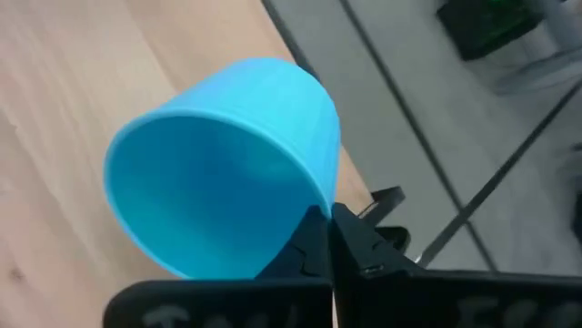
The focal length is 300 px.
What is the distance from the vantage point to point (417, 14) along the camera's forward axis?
7.257 ft

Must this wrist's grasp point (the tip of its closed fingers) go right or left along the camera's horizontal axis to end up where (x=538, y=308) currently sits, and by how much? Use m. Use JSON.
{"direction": "right", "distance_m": 0.019}

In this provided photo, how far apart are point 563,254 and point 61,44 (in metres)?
3.19

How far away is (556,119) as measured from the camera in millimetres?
2828

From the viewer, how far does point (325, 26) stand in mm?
1746

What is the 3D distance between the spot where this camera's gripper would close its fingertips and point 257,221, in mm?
54

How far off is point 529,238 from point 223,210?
8.911ft

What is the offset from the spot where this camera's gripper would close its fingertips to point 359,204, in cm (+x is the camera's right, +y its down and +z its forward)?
(4.7, 1.5, 14.2)

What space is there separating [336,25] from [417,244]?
1.37m

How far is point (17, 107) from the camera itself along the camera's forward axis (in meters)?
0.16

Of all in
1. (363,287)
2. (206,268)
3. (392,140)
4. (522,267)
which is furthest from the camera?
(522,267)

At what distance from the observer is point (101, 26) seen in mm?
189

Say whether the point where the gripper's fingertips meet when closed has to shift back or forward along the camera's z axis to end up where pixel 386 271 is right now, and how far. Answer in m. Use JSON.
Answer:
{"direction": "back", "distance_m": 0.049}

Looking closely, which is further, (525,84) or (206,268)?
(525,84)

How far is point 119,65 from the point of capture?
0.19 metres

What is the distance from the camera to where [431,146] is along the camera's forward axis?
6.214ft

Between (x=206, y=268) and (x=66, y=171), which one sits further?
(x=66, y=171)

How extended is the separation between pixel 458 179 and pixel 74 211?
7.075 feet

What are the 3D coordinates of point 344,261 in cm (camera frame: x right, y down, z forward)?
(1.3, 2.5, 7.6)

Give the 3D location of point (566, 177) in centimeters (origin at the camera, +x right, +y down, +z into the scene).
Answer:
(245.2, 10.5, 262.2)

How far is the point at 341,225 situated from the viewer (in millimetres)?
87

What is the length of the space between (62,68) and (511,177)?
273.7 centimetres

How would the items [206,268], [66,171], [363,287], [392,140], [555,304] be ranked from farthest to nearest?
[392,140] → [66,171] → [206,268] → [363,287] → [555,304]

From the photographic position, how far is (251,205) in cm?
15.9

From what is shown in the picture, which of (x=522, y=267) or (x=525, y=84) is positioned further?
(x=525, y=84)

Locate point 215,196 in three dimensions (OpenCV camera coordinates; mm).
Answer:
(-40, 16, 154)

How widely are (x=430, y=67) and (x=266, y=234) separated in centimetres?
232.8
